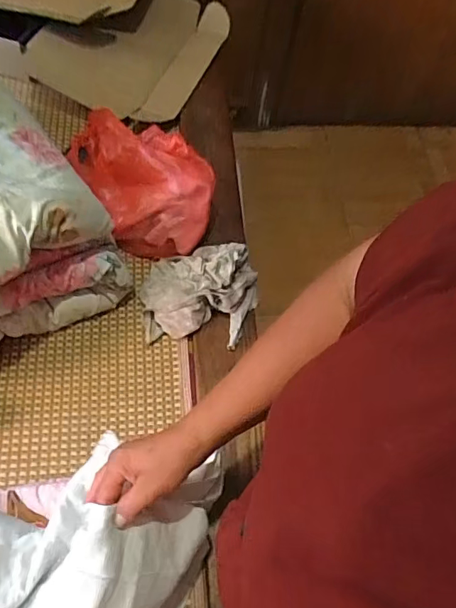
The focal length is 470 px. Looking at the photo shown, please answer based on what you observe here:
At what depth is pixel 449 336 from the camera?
22.8 centimetres

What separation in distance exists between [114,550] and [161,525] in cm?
6.0

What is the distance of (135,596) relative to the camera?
0.428 m

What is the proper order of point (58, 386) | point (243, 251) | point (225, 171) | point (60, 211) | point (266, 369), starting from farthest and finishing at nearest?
point (225, 171), point (243, 251), point (58, 386), point (60, 211), point (266, 369)

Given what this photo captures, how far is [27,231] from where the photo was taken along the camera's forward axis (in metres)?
0.598

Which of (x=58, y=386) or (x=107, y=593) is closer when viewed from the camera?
(x=107, y=593)

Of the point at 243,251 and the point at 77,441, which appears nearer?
the point at 77,441

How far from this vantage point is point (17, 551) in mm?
495

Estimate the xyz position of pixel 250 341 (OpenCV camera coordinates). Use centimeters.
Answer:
(3.3, 6.5, 76.7)

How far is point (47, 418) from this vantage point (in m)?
0.662

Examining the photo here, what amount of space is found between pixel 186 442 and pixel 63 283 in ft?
1.284

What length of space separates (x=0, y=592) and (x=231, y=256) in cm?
56.0

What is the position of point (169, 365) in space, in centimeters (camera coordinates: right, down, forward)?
(-9.4, 10.0, 73.1)

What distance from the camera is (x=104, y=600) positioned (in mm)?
401

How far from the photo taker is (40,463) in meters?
0.624

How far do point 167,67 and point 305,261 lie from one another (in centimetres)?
69.4

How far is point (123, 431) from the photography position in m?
0.670

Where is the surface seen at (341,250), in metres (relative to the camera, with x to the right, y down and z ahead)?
(0.390, -0.171, 1.771)

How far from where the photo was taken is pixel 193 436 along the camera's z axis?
0.416 m

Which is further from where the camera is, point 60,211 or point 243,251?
point 243,251

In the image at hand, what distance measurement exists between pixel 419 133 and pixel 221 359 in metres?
1.686

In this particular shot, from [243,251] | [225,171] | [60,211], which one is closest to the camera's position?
[60,211]

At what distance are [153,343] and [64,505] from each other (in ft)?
1.004
